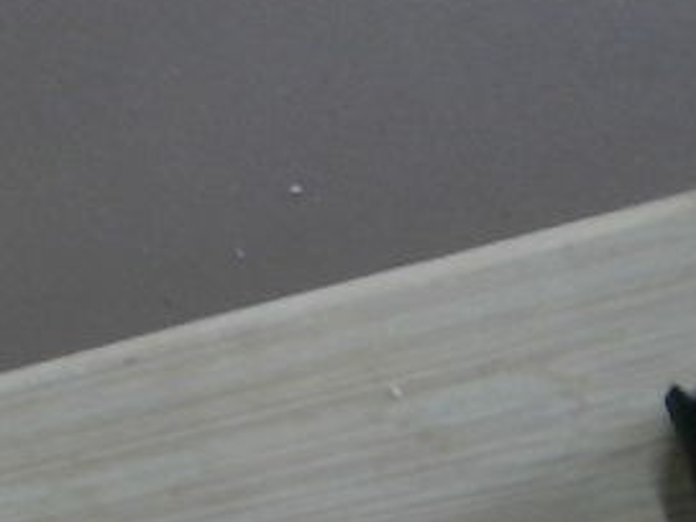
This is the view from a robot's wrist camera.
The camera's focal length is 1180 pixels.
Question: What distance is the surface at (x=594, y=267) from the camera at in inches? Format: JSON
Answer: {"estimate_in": 7.4}

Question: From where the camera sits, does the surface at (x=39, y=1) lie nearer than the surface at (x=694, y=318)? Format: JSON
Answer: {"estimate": false}

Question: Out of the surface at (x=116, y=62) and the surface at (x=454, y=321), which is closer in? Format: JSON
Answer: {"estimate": "surface at (x=454, y=321)"}

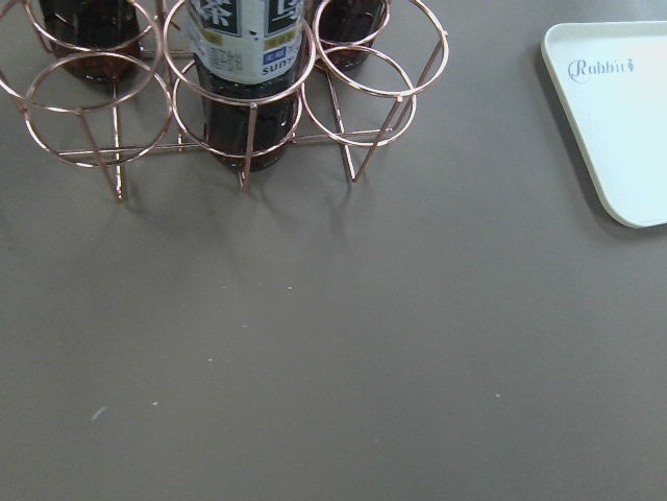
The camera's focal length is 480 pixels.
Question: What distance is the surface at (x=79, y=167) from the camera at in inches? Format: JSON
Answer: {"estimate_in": 13.9}

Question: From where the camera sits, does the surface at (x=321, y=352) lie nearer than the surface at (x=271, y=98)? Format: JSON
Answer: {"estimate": false}

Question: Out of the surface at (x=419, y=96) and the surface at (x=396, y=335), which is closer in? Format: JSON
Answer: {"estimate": "surface at (x=396, y=335)"}

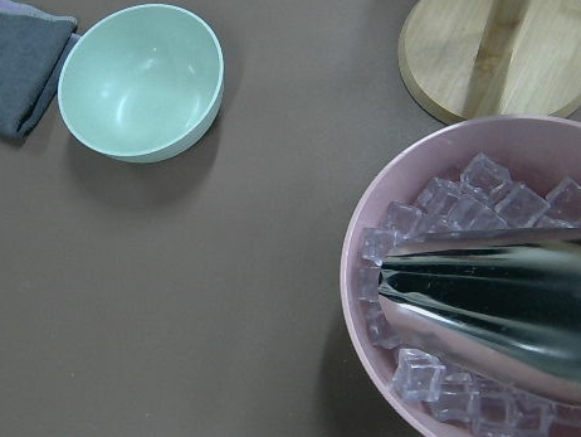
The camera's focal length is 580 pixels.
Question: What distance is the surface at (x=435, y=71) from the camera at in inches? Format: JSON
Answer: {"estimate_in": 17.9}

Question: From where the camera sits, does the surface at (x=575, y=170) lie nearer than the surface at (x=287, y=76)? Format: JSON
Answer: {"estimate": true}

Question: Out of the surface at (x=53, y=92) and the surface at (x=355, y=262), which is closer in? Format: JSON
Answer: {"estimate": "surface at (x=355, y=262)"}

